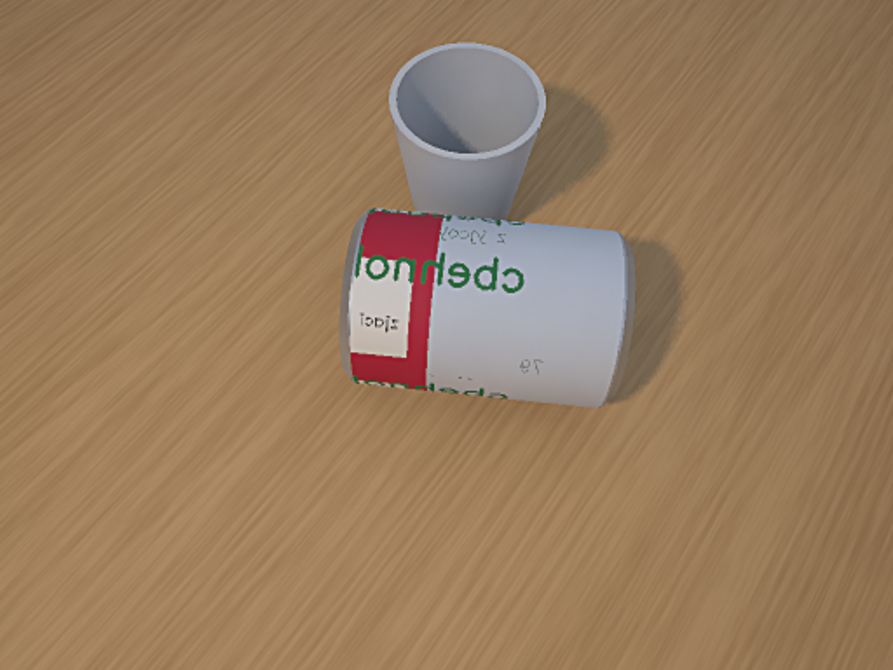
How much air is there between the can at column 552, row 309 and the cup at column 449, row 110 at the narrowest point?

9 mm

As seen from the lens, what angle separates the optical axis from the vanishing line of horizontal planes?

63°

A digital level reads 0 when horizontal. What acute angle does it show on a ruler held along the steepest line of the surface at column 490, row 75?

83°

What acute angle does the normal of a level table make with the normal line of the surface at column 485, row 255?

3°

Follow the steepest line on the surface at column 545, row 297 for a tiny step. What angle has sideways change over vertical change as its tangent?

70°

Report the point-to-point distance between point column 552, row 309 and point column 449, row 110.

126 mm

